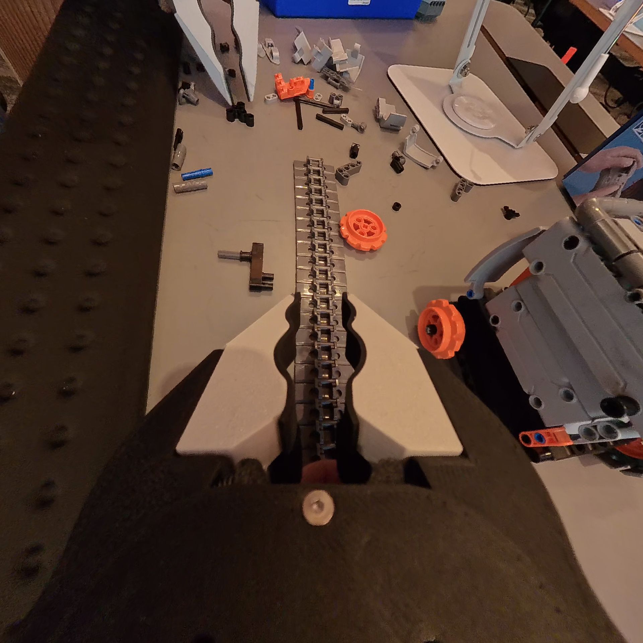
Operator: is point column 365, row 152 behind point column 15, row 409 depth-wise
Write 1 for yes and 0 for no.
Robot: 1
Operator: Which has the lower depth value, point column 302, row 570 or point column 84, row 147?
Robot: In the comparison between point column 302, row 570 and point column 84, row 147, the closer to the camera is point column 302, row 570.
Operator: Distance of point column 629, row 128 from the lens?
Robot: From where the picture was taken, point column 629, row 128 is about 27.3 cm away.
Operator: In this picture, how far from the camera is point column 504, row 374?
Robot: The estimated depth of point column 504, row 374 from the camera is 16.1 cm.
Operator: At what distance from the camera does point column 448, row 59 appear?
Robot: Relative to the camera, point column 448, row 59 sits at a depth of 42.2 cm.
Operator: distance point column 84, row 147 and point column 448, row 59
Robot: The straight-line distance between point column 84, row 147 and point column 448, row 59 is 52.2 cm.
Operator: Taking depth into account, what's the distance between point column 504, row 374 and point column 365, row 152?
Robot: The distance from point column 504, row 374 to point column 365, row 152 is 24.8 cm.
